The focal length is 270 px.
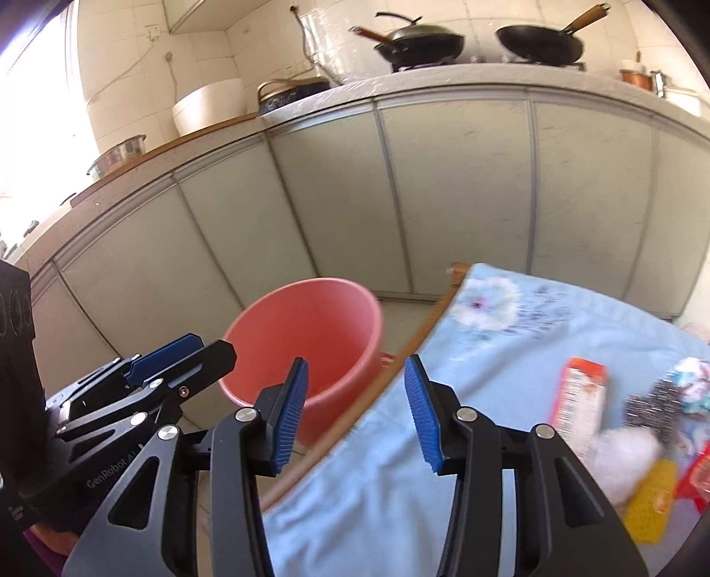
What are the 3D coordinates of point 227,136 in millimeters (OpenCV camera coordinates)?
(-357, -438, 613)

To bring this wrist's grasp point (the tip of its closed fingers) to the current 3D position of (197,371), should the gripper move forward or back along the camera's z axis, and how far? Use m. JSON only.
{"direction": "back", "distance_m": 0.020}

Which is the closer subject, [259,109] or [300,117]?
[300,117]

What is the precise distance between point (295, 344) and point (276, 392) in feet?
1.19

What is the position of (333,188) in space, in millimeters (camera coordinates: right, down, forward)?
(-67, -326, 810)

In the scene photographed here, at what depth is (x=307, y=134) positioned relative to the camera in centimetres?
71.3

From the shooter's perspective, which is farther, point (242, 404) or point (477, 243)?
point (477, 243)

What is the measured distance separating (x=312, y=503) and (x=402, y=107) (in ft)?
2.51

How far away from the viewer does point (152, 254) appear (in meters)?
0.49

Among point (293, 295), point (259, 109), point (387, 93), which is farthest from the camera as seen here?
point (259, 109)

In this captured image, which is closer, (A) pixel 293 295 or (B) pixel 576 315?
(B) pixel 576 315

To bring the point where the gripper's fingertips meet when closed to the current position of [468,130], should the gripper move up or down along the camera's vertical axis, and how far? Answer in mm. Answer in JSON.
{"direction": "up", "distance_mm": 433}

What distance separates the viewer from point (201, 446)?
0.06 metres

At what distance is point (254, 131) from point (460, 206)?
2.141 feet

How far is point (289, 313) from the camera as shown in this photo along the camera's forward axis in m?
0.42

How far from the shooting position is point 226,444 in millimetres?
60

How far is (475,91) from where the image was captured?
46.6 cm

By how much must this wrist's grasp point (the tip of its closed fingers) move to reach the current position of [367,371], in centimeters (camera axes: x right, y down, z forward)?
(1.1, 4.3, 14.0)

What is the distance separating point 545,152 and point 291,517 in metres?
0.80

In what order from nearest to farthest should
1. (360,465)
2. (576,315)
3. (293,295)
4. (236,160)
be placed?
(360,465), (576,315), (293,295), (236,160)

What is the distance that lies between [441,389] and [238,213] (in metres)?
0.77

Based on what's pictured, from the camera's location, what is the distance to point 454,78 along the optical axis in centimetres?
45.6

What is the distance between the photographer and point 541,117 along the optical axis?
0.43m

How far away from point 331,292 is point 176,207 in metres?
0.46

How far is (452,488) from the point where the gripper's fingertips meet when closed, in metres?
0.14

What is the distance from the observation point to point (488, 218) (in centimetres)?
67.1

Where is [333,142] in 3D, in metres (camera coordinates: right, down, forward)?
(-0.065, -0.434, 0.706)
